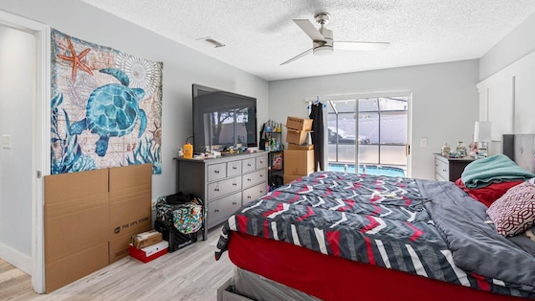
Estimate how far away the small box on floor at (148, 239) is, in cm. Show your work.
Opposite edges: (130, 244), (161, 233)
Actual size ≈ 34.5 cm
Apparent size = √((161 - 130)² + (244 - 233)²) = 33 px
Focal length ≈ 240 px
Distance = focal length · actual size / apparent size = 240 · 34.5 / 33 = 250.9 cm
